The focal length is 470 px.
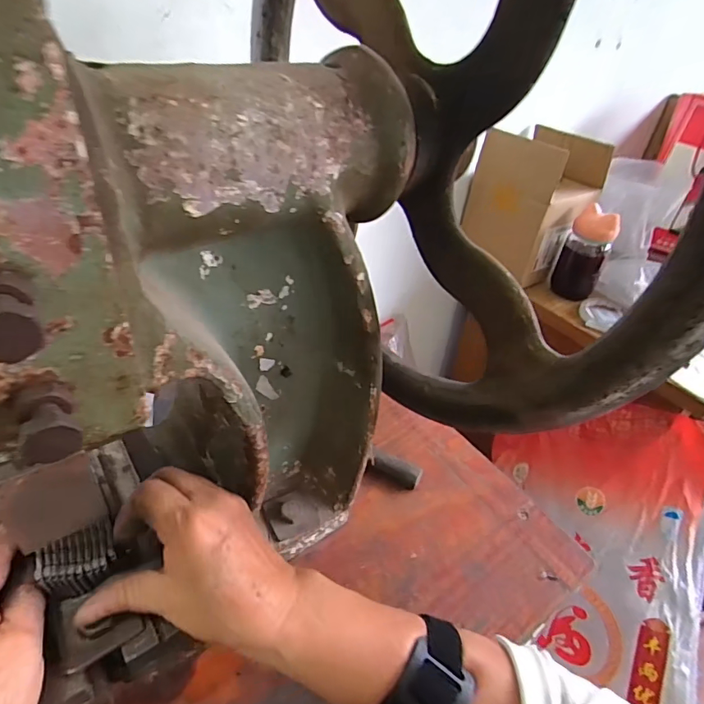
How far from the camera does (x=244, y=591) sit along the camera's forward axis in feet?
0.810

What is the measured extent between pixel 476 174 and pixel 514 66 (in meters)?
0.591

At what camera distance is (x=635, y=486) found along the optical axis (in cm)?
73.9

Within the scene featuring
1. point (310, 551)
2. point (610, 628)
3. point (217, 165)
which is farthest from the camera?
point (610, 628)

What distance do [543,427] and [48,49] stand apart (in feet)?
0.917

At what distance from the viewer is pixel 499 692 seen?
0.820 feet

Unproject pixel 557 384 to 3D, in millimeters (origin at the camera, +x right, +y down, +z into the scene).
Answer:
(117, 18, 268)

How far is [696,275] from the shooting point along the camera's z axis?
0.196 meters

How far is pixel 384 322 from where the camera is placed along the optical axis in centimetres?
90.7

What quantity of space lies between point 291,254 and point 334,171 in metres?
0.071

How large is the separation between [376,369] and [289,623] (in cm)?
17.2

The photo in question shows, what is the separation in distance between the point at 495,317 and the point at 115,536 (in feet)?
0.871

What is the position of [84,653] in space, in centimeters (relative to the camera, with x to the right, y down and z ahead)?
(-14.5, 16.3, 25.6)

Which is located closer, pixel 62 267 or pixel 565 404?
pixel 62 267

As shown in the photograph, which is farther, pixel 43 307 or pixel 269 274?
pixel 269 274

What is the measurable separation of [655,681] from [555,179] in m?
0.740

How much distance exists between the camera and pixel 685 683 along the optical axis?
66.5 cm

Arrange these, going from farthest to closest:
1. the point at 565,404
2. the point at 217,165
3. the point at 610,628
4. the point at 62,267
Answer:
the point at 610,628 > the point at 565,404 > the point at 217,165 > the point at 62,267

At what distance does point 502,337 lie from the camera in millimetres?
301

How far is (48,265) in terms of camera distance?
14.7 cm

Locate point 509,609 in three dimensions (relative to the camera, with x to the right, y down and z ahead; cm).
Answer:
(13.1, 21.5, 39.4)

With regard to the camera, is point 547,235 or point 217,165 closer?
point 217,165

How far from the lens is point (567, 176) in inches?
32.52
